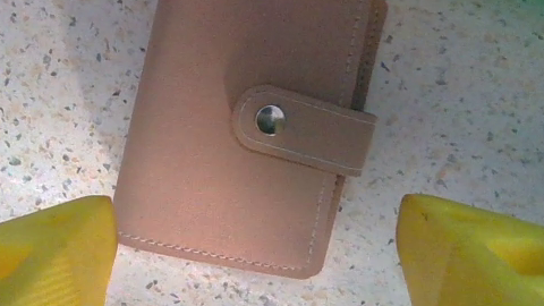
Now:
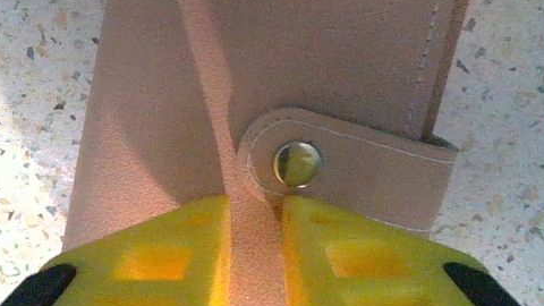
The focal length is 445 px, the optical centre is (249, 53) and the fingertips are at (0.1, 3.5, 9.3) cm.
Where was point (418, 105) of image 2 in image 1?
[348, 87]
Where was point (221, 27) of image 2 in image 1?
[225, 36]
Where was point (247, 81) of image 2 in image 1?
[240, 68]
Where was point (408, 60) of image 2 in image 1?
[340, 58]
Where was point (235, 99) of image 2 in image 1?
[232, 80]
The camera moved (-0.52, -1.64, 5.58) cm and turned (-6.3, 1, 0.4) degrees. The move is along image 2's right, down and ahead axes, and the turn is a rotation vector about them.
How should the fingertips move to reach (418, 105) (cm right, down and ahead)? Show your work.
In image 1: (348, 87)
Lens distortion: small
With the camera's turn undone = (348, 87) rotated by (6.3, -1, -0.4) degrees = (340, 37)
Shift in x = 340 - 418 = -78 px
Pixels from centre = 340 - 249 = 91 px
Depth = (focal length * move right - pixels from centre * move ahead) / shift = (445 * (-0.52) - 91 * 5.58) / (-78) = (-231.4 - 507.78) / (-78) = -739.18 / (-78) = 9.5 cm
Right of the camera = (x - centre x) * depth / focal length = (418 - 249) * 9.5 / 445 = 3.6 cm
Down from the camera = (y - centre y) * depth / focal length = (105 - 53) * 9.5 / 445 = 1.1 cm
From the fingertips = (right, down, depth) - fingertips = (3.6, 1.1, 9.5) - (0.1, 3.5, 9.3) = (3.5, -2.4, 0.2) cm
Would closing now pinch that exact spot? no
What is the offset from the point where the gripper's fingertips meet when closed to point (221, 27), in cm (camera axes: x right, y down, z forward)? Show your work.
In image 1: (225, 36)
Lens distortion: small
With the camera's turn undone = (225, 36) rotated by (6.3, -1, -0.4) degrees = (217, -13)
Shift in y = -13 - 27 = -40 px
Pixels from centre = -13 - 53 = -66 px
Depth = (focal length * move down - pixels from centre * move ahead) / shift = (445 * (-1.64) - (-66) * 5.58) / (-40) = (-729.8 - (-368.28)) / (-40) = -361.52 / (-40) = 9.0 cm
Right of the camera = (x - centre x) * depth / focal length = (221 - 249) * 9.0 / 445 = -0.6 cm
Down from the camera = (y - centre y) * depth / focal length = (27 - 53) * 9.0 / 445 = -0.5 cm
From the fingertips = (right, down, depth) - fingertips = (-0.6, -0.5, 9.0) - (0.1, 3.5, 9.3) = (-0.7, -4.0, -0.3) cm
Would closing now pinch that exact spot? no
